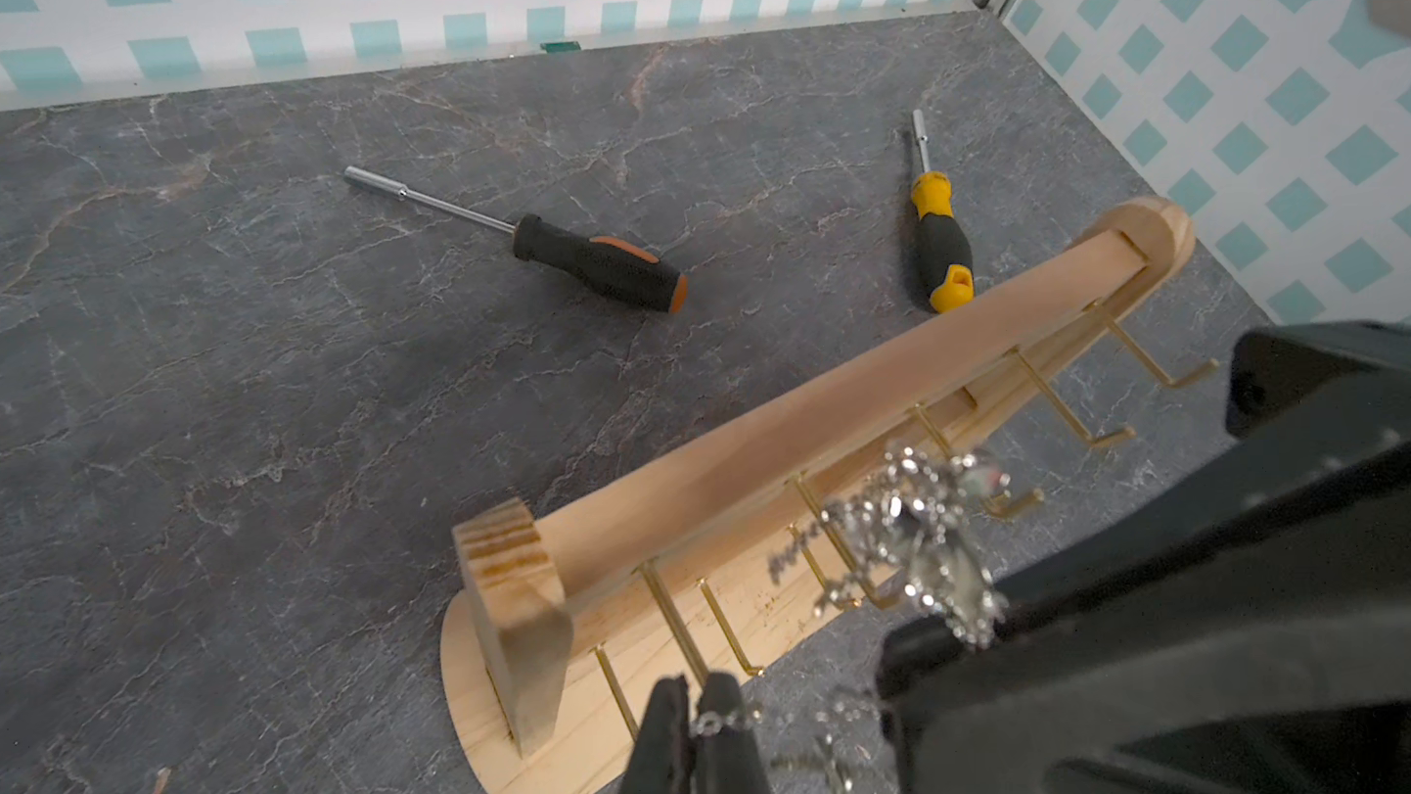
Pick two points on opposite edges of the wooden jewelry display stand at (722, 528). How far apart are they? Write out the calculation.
Physical size ≈ 29.9 cm
Edge pixels: (450, 710), (1188, 218)
Size in pixels = √((1188 - 450)² + (710 - 218)²) = 887 px
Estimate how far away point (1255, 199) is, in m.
0.56
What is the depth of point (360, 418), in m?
0.31
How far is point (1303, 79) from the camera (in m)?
0.51
